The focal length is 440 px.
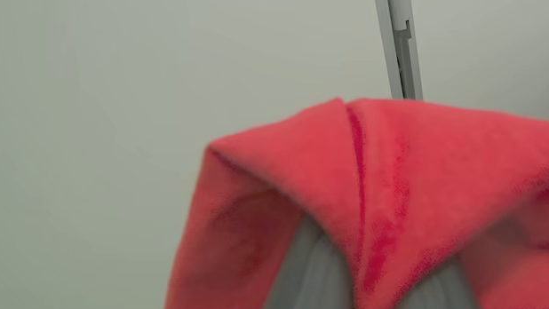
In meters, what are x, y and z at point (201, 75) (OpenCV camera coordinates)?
(-0.095, -0.107, 0.607)

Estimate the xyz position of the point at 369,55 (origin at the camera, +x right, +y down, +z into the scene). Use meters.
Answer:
(0.157, -0.166, 0.707)

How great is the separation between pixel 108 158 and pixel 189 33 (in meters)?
0.184

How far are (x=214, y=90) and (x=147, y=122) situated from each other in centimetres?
9.2

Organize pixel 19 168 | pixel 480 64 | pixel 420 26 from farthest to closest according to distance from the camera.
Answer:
pixel 480 64 > pixel 420 26 > pixel 19 168

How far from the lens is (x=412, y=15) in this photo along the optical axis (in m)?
0.718

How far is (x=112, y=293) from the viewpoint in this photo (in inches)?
25.71

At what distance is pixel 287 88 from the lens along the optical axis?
0.664 metres

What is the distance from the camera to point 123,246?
2.095 feet

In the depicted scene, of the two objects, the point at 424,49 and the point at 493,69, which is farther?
the point at 493,69

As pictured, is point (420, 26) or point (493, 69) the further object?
point (493, 69)

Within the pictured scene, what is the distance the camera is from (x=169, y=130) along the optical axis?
61.5 cm

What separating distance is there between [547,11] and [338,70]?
57.9cm

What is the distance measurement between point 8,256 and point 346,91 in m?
0.486

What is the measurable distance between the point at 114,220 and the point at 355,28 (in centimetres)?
43.7

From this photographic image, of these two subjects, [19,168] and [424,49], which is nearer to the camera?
[19,168]

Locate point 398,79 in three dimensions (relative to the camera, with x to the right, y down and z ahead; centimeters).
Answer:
(22.1, -13.4, 75.2)

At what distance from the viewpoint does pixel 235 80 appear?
2.062ft

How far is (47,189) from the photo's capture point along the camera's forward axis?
581 mm

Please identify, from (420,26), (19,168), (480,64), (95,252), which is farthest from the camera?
(480,64)

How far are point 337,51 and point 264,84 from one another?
131 mm

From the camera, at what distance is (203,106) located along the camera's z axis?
0.623 metres

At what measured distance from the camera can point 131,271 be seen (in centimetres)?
65.5
